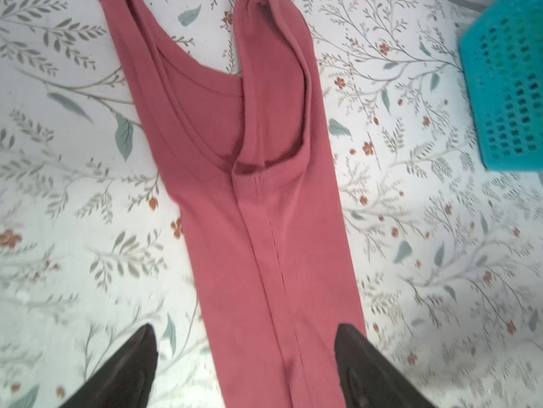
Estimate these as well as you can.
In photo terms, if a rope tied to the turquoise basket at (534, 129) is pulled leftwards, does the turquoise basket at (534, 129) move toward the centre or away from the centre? toward the centre
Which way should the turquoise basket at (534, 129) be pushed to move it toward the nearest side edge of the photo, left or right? right
